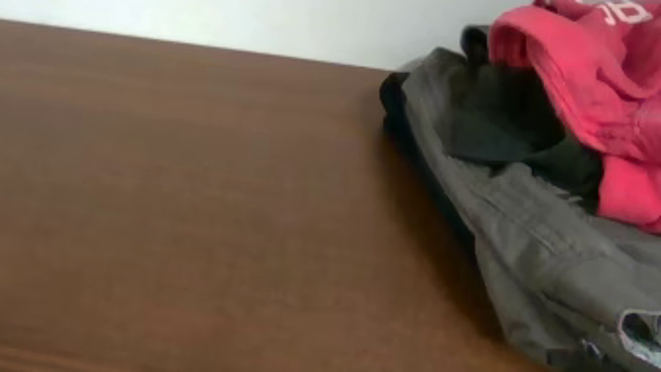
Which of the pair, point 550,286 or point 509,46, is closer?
point 550,286

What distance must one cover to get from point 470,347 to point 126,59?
390 millimetres

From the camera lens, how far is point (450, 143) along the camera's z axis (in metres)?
0.397

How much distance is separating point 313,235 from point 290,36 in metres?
0.278

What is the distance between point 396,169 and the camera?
18.74 inches

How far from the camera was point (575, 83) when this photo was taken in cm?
36.0

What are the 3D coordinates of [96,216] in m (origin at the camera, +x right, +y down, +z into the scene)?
(-0.143, 0.019, 0.378)

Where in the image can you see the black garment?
[519, 122]

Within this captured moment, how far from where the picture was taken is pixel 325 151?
18.97 inches

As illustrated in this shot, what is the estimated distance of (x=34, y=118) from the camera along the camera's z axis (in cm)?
45.5

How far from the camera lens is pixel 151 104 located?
19.67 inches

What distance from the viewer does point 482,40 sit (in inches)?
17.19

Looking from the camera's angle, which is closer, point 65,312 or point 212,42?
point 65,312

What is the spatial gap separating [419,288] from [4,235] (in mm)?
240

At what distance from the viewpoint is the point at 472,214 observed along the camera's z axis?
1.166 feet

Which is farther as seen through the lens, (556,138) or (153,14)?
(153,14)

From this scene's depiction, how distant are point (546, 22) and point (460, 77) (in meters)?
0.083

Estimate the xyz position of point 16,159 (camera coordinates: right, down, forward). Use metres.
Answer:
(-0.213, -0.017, 0.411)
